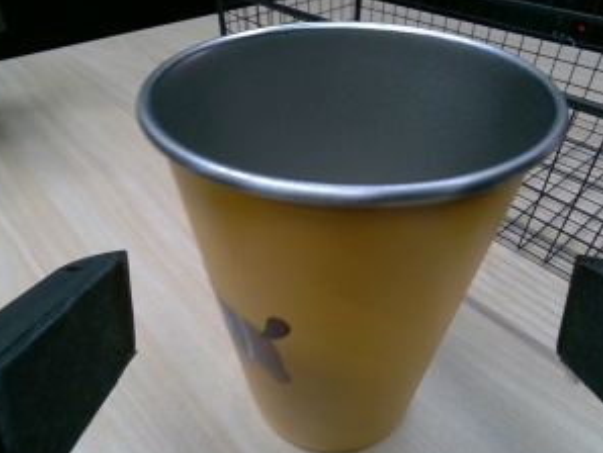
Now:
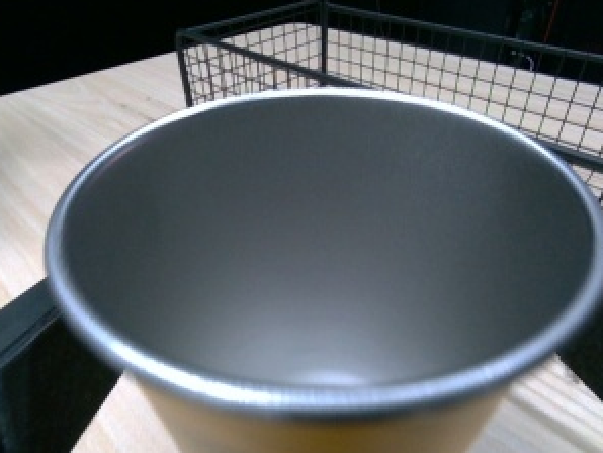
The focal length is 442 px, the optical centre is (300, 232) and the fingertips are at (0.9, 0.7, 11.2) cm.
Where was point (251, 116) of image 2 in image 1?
[291, 42]
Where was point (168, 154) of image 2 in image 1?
[223, 65]
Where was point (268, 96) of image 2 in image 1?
[305, 26]
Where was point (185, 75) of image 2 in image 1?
[224, 32]
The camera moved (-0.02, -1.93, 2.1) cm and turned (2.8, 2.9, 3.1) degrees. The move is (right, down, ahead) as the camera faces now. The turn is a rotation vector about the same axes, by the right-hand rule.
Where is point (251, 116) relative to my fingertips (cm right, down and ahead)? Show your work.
In image 1: (291, 42)
Lens distortion: small
With the camera's turn undone = (291, 42) rotated by (-2.8, -2.9, -3.1) degrees = (259, 68)
Parallax in y = 68 - 116 = -48 px
Pixels from centre = 68 - 232 = -164 px
Depth = (focal length × move down - pixels from centre × move ahead) / parallax = (442 × (-1.93) - (-164) × 2.1) / (-48) = (-853.06 - (-344.4)) / (-48) = -508.66 / (-48) = 10.6 cm
Right of the camera = (x - centre x) × depth / focal length = (251 - 300) × 10.6 / 442 = -1.2 cm
Down from the camera = (y - centre y) × depth / focal length = (116 - 232) × 10.6 / 442 = -2.8 cm
Offset = (right, down, depth) - fingertips = (-1.2, -2.8, 10.6) - (0.9, 0.7, 11.2) = (-2.1, -3.5, -0.6) cm
Between the fingers? no
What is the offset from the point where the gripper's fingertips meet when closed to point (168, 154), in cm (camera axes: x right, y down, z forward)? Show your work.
In image 1: (223, 65)
Lens distortion: small
With the camera's turn undone = (223, 65) rotated by (-2.8, -2.9, -3.1) degrees = (193, 93)
Parallax in y = 93 - 154 = -61 px
Pixels from centre = 93 - 232 = -139 px
Depth = (focal length × move down - pixels from centre × move ahead) / parallax = (442 × (-1.93) - (-139) × 2.1) / (-61) = (-853.06 - (-291.9)) / (-61) = -561.16 / (-61) = 9.2 cm
Right of the camera = (x - centre x) × depth / focal length = (168 - 300) × 9.2 / 442 = -2.7 cm
Down from the camera = (y - centre y) × depth / focal length = (154 - 232) × 9.2 / 442 = -1.6 cm
Offset = (right, down, depth) - fingertips = (-2.7, -1.6, 9.2) - (0.9, 0.7, 11.2) = (-3.6, -2.3, -2.0) cm
Between the fingers? no
